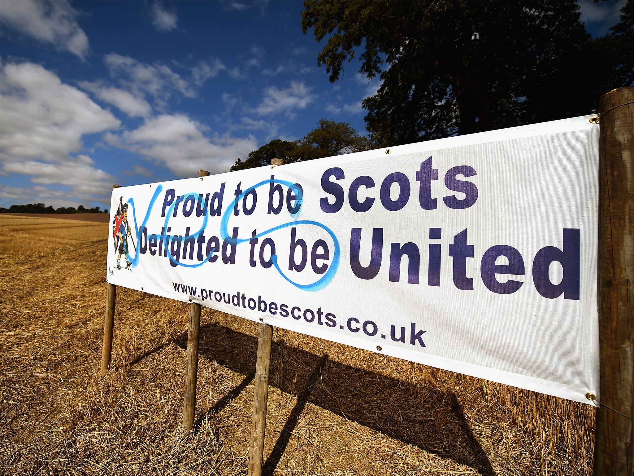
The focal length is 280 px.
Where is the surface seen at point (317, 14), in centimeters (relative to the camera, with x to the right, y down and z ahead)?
(2, -794, 986)

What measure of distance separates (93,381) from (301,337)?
2992mm

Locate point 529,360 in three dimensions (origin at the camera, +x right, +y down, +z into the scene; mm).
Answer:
(1093, 630, 1428)

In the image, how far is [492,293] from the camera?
1494mm

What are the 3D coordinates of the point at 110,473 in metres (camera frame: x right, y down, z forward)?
(-1.86, 2.12, 2.50)

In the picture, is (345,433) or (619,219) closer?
(619,219)

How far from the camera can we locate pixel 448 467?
104 inches

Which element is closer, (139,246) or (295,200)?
(295,200)

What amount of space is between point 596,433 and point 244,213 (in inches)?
98.9

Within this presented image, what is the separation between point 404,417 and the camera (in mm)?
3279

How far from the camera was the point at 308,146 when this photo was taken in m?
36.4

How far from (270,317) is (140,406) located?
241 cm

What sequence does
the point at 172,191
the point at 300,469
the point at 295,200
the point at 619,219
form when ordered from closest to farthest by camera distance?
the point at 619,219, the point at 295,200, the point at 300,469, the point at 172,191

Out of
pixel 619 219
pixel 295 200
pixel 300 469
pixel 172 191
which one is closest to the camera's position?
pixel 619 219

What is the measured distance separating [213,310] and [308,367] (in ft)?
8.80

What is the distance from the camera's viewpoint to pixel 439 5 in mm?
6867

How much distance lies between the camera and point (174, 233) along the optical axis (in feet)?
9.84

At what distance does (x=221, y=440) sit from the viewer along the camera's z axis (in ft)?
9.49

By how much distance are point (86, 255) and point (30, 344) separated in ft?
20.5

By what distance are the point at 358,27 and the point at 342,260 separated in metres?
9.09

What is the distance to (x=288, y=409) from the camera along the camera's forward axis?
133 inches

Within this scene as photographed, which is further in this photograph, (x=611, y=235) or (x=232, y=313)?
(x=232, y=313)

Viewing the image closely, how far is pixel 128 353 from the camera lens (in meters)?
4.15
